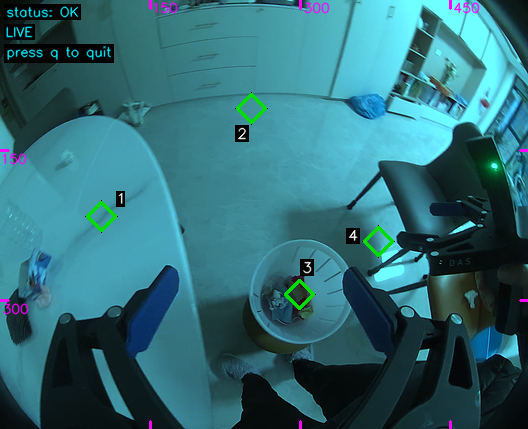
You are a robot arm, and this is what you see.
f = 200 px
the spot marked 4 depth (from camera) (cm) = 107.8
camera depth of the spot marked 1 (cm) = 25.4
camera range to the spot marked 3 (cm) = 59.7
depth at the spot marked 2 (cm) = 162.2
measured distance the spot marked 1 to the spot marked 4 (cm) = 129.0
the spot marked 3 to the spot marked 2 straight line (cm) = 157.8
